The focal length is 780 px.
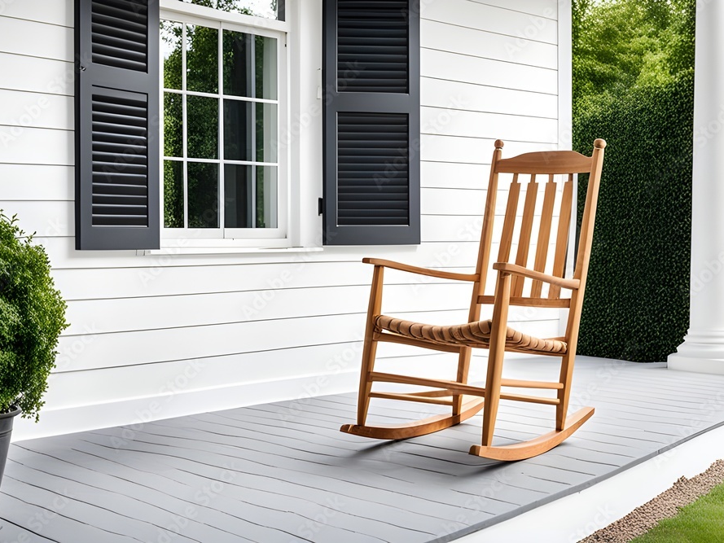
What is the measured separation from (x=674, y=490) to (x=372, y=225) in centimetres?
197

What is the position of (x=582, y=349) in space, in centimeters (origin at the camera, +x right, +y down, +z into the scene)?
(161, 57, 570)

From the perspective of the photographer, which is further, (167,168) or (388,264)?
(167,168)

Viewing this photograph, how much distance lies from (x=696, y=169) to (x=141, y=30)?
3.21 m

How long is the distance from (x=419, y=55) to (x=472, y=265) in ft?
4.15

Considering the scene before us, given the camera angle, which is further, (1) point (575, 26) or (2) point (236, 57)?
(1) point (575, 26)

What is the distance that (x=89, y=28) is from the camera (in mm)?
3190

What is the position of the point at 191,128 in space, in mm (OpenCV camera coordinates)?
(-812, -683, 3729)

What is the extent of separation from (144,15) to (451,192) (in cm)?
201

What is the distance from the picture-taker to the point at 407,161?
167 inches

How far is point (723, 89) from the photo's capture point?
453cm

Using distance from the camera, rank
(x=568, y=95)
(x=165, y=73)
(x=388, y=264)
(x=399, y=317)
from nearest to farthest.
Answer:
1. (x=388, y=264)
2. (x=165, y=73)
3. (x=399, y=317)
4. (x=568, y=95)

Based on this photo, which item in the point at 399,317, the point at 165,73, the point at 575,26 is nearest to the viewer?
the point at 165,73

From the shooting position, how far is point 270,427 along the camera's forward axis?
3.31 meters

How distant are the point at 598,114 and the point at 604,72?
5125 millimetres

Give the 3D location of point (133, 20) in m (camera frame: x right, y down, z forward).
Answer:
(-0.97, -1.07, 3.34)

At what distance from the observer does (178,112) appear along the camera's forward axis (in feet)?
12.1

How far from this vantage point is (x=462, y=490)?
7.76 feet

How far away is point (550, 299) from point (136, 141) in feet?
6.09

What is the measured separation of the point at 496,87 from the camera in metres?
4.80

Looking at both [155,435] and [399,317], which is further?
[399,317]

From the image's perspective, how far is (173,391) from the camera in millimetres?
3555

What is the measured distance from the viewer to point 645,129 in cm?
530
